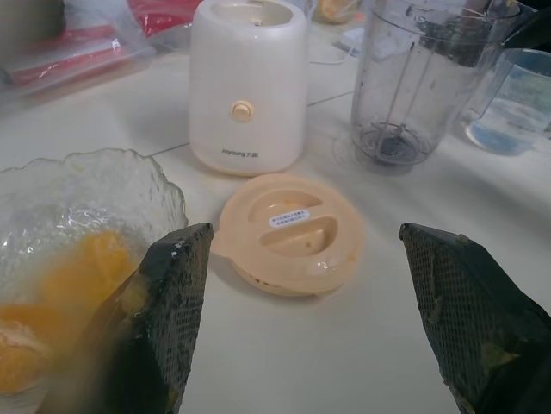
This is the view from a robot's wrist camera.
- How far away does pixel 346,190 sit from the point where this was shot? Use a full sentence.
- Along the camera's viewing axis, pixel 346,190 is 36.9 cm out.
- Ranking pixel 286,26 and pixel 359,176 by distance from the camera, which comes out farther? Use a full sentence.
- Of pixel 286,26 and pixel 359,176, the one sitting further away is pixel 359,176.
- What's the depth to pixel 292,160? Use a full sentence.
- The picture puts pixel 292,160 at a depth of 37.8 cm.
